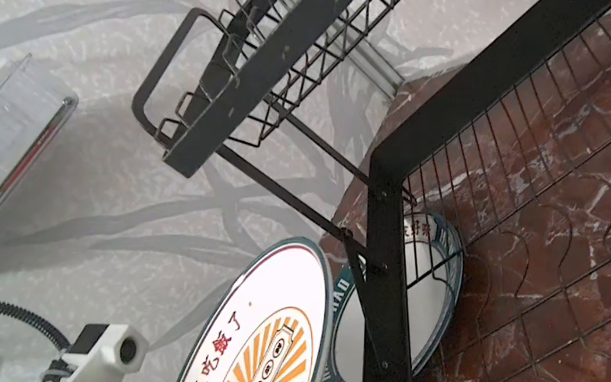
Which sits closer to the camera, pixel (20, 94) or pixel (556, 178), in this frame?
pixel (556, 178)

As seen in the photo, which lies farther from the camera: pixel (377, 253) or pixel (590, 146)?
pixel (377, 253)

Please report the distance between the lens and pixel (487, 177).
486 millimetres

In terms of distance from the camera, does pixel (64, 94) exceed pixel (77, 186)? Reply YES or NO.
NO

